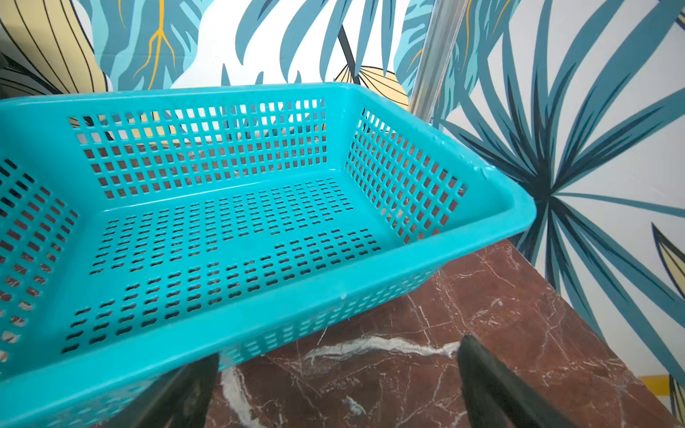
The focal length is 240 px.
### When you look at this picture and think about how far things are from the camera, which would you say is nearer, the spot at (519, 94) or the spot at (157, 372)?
The spot at (157, 372) is nearer.

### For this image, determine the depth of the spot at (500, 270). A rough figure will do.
254 mm, roughly.

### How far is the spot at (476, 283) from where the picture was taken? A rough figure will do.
240 mm or so.

